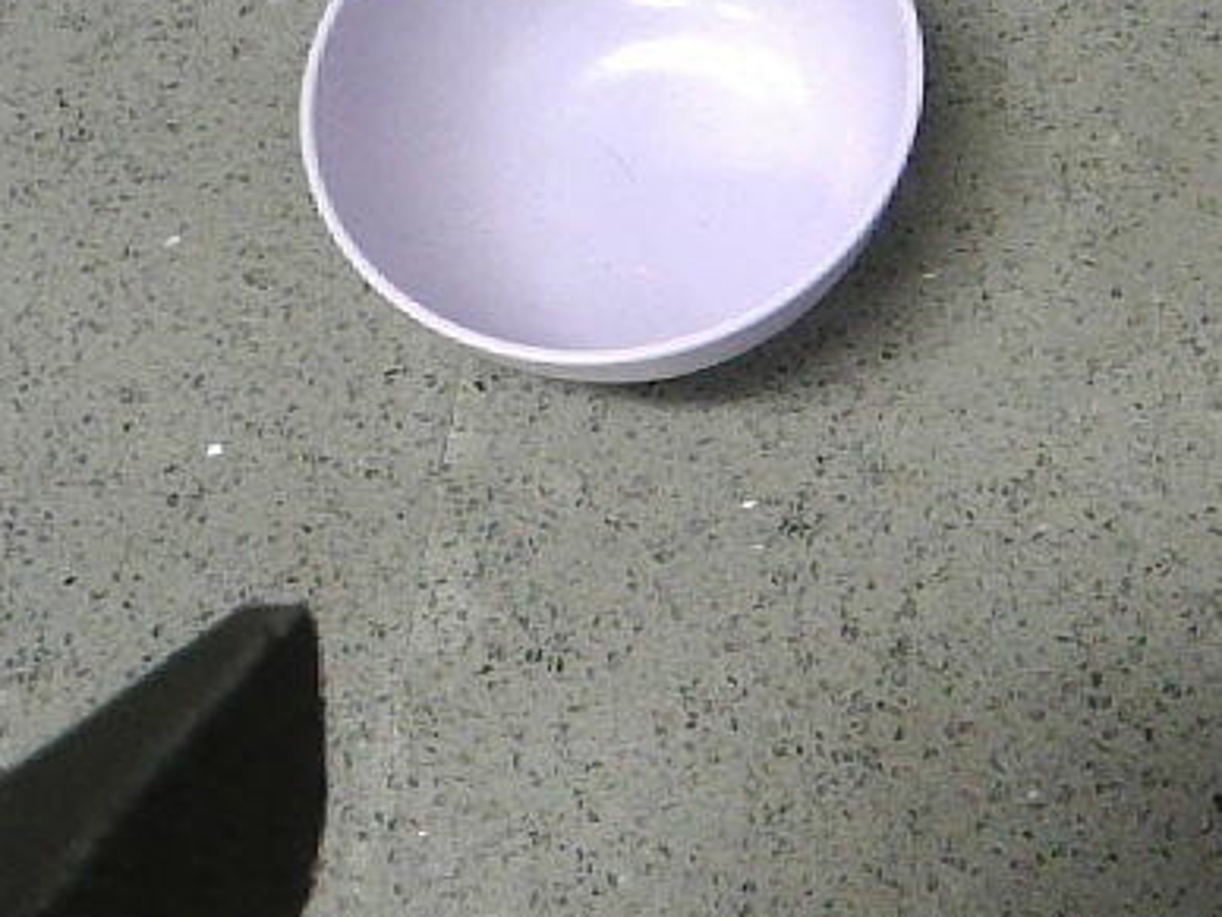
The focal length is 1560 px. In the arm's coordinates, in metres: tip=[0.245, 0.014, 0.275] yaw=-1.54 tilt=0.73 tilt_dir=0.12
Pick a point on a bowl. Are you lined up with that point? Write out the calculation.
Bowl: pixel (612, 99)
Spot straight below the gripper: (850, 851)
Gap right in the image ≈ -0.059 m
Gap up in the image ≈ 0.173 m
Image right, in the arm's axes = (cos(yaw), sin(yaw)) = (cos(-1.54), sin(-1.54)) = (0.031, -1.000)
Image up, in the arm's axes = (-sin(yaw), cos(yaw)) = (1.000, 0.031)
Move = gap right × image right + gap up × image up = -0.059 × (0.031, -1.000) + 0.173 × (1.000, 0.031) = (0.171, 0.064) m
Target = tip + move = (0.245, 0.014) + (0.171, 0.064) = (0.416, 0.078) m
Distance to move = √(0.171² + 0.064²) = 0.183 m
Lined up (within 0.02 m)? 0.183 ≥ 0.02, so no
